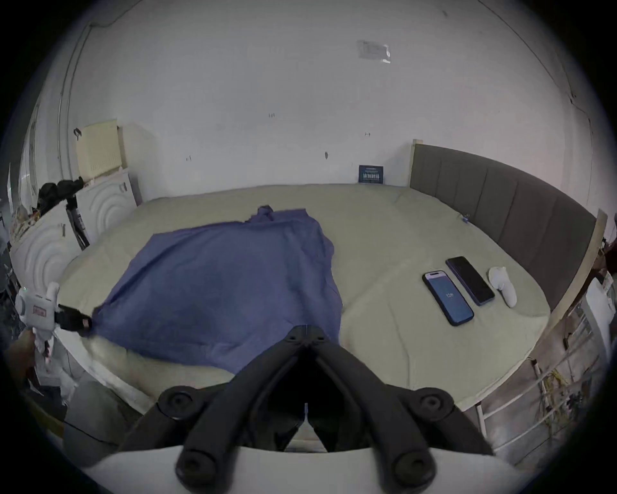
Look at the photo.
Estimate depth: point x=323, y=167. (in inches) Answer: ~44.2 in
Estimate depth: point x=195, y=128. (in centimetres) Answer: ~92.2 cm
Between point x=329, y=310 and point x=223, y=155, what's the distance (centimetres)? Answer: ~120.7 cm
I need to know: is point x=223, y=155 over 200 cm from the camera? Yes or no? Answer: no
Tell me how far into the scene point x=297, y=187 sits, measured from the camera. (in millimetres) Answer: ~1046 mm
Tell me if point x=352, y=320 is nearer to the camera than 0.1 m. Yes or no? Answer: no
